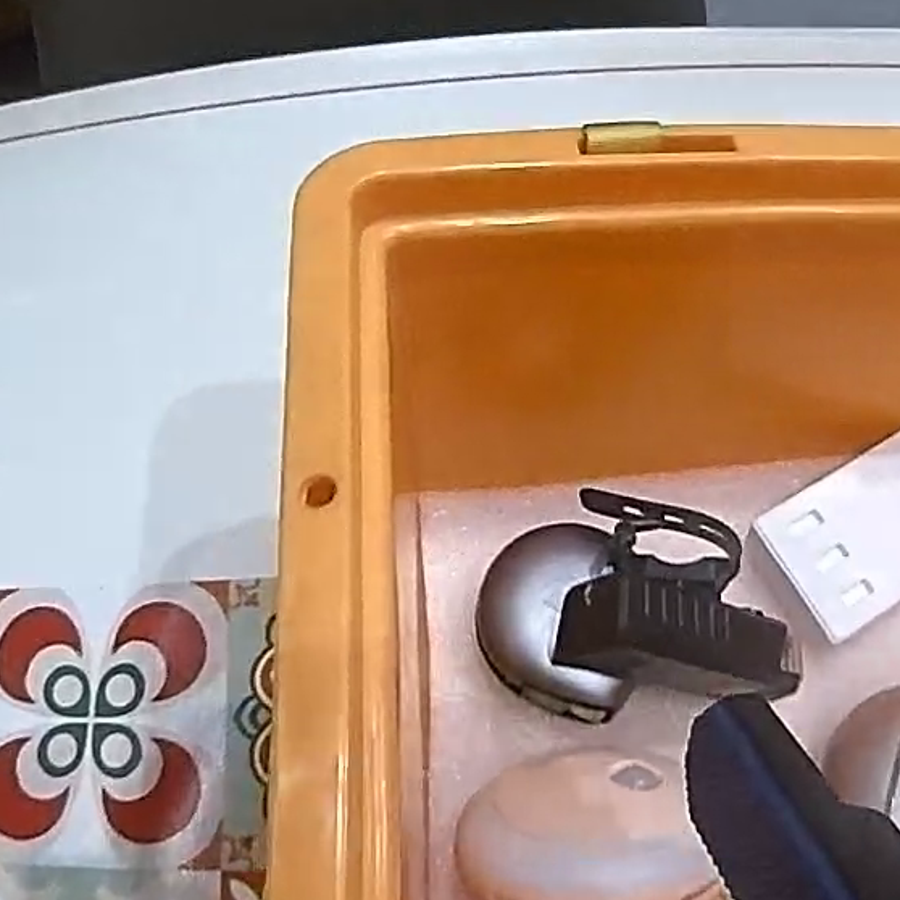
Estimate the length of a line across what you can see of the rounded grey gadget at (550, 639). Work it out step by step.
Actual size ≈ 5.6 cm
Opposite edges: (535, 527), (561, 716)
Apparent size = √((561 - 535)² + (716 - 527)²) = 191 px
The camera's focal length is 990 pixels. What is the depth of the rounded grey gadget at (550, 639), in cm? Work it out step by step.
Depth = focal length · actual size / apparent size = 990 · 5.6 / 191 = 29.0 cm
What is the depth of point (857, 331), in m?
0.254
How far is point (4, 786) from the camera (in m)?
0.305
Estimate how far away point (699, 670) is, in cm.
24.3
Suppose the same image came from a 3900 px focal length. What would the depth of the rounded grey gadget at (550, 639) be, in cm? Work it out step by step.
Depth = focal length · actual size / apparent size = 3900 · 5.6 / 191 = 114.3 cm
